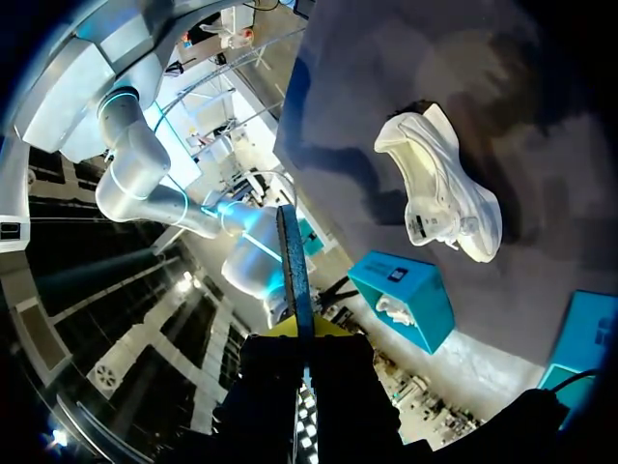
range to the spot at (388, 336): 496 cm
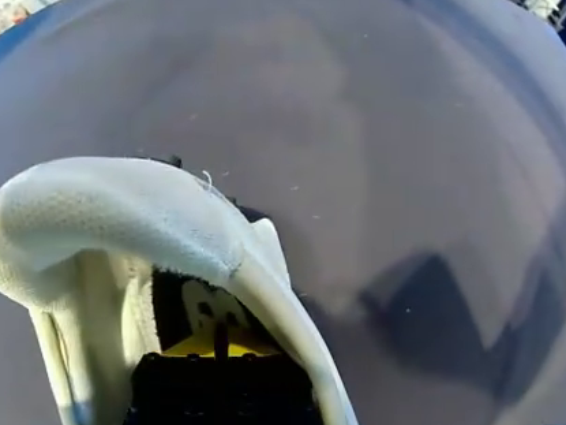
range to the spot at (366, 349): 14 cm
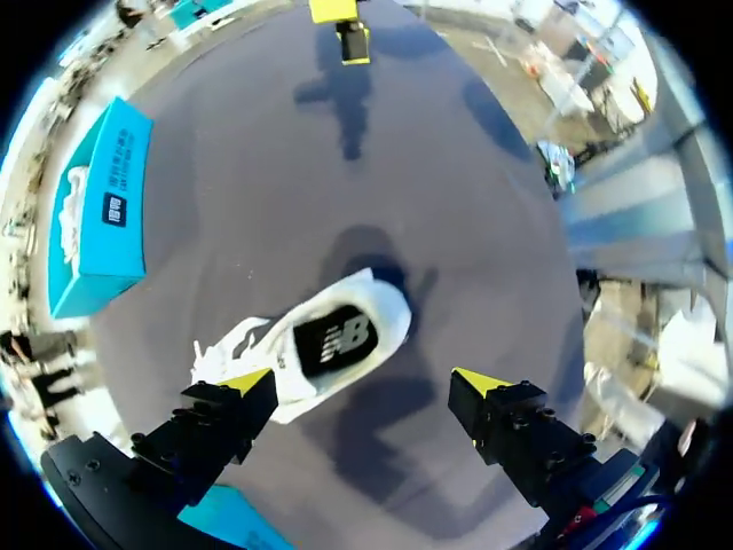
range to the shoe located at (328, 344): 24 cm
